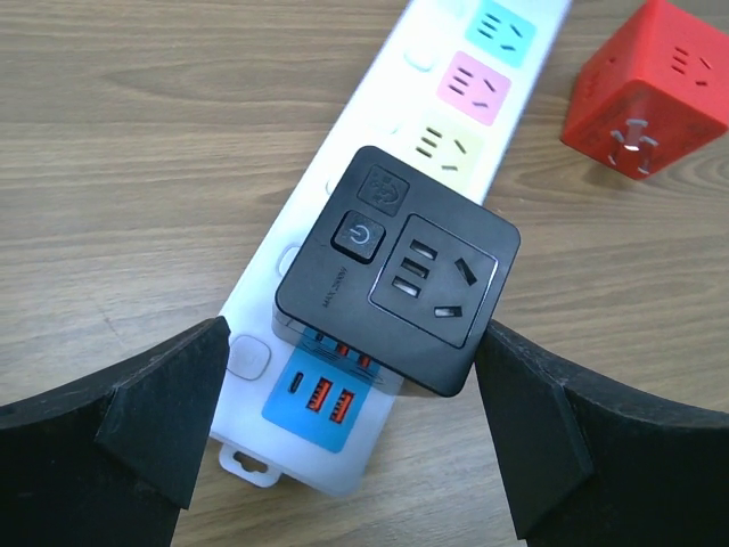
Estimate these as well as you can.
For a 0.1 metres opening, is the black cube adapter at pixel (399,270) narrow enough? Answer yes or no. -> yes
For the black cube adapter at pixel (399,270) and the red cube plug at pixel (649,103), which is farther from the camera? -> red cube plug
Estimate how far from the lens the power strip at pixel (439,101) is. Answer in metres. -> 0.21
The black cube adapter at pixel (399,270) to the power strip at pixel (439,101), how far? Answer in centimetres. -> 12
